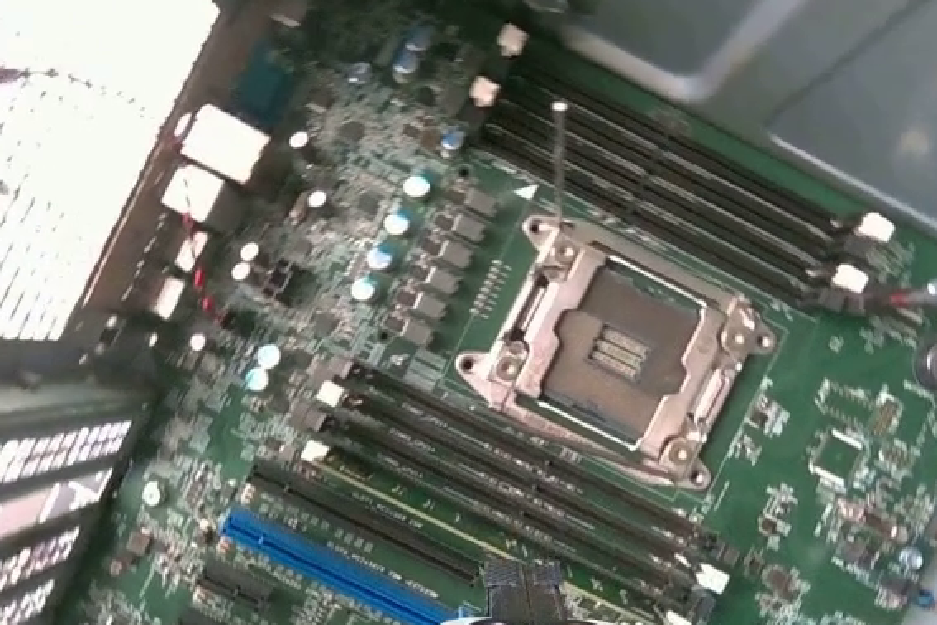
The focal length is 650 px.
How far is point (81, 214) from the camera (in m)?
0.182
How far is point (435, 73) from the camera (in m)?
0.237
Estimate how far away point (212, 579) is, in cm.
22.9
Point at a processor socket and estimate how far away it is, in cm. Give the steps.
Position in the image: (617, 356)
Edges: (514, 304), (720, 405)
Span in the image = √((720 − 514)² + (405 − 304)²) = 229 px
Actual span ≈ 8.4 cm
Depth = focal length × actual span / span in the image = 650 × 8.4 / 229 = 23.8 cm
